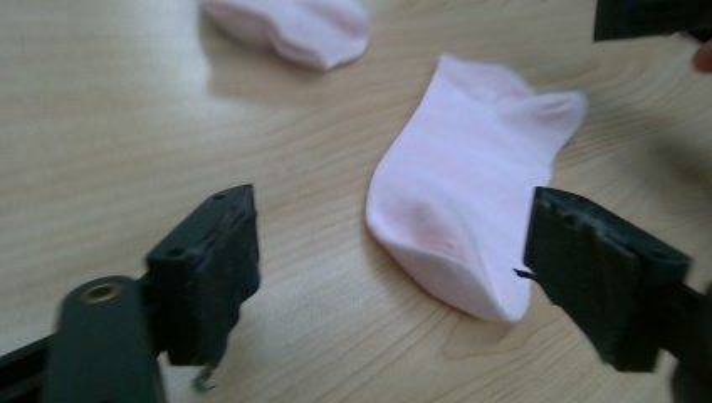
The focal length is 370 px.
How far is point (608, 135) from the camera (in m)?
0.245
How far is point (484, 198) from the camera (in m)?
0.177
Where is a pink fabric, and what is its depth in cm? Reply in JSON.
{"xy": [314, 31], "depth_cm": 20.2}
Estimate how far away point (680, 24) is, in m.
0.181
